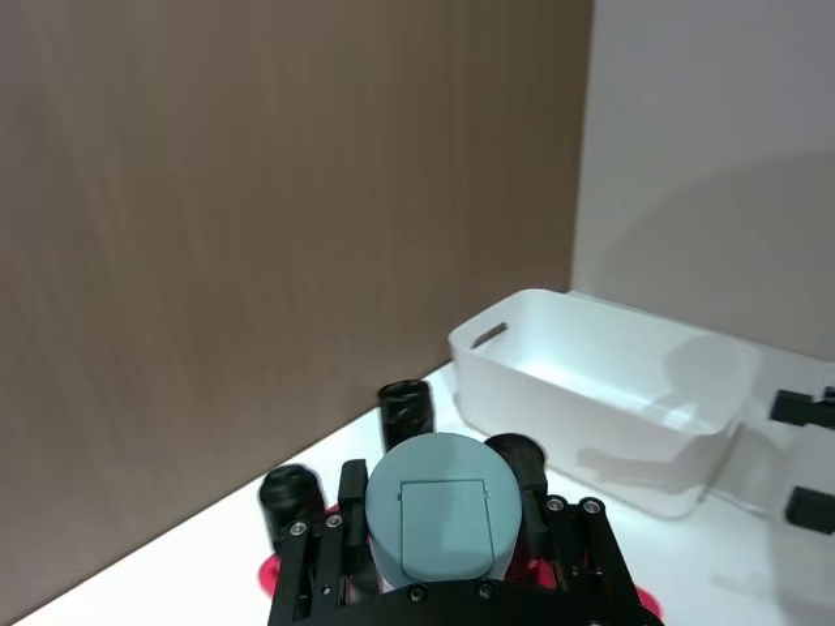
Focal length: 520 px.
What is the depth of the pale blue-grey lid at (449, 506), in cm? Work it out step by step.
Real size ≈ 5.0 cm
Edges: (365, 514), (521, 500)
Size in pixels = √((521 − 365)² + (514 − 500)²) = 157 px
Distance from the camera = focal length × real size / size in pixels = 520 × 5.0 / 157 = 16.6 cm
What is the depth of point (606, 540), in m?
0.148
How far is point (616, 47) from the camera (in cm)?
77.3
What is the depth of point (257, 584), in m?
0.457
